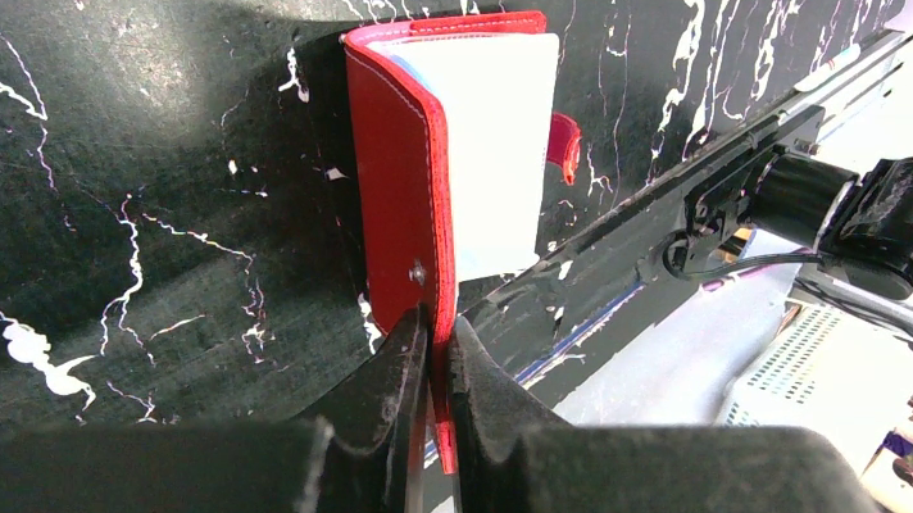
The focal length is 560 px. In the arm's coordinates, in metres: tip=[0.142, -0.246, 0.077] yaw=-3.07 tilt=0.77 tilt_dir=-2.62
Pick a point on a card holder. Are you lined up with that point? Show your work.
Card holder: pixel (418, 100)
Going straight down, the gripper lands at: (317, 230)
Error right in the picture ≈ -0.009 m (as if seen from straight overhead; perspective puts the point's pixel right of the landing spot)
Error up in the picture ≈ 0.063 m
Picture right, in the arm's axes = (cos(yaw), sin(yaw)) = (cos(-3.07), sin(-3.07)) = (-0.997, -0.072)
Picture up, in the arm's axes = (-sin(yaw), cos(yaw)) = (0.072, -0.997)
Move = error right · picture right + error up · picture up = -0.009 · (-0.997, -0.072) + 0.063 · (0.072, -0.997) = (0.014, -0.062) m
Goal = tip + move = (0.142, -0.246) + (0.014, -0.062) = (0.156, -0.308) m
Length of the move = √(0.014² + (-0.062)²) = 0.064 m
Lined up (within 0.02 m)? 0.064 ≥ 0.02, so no
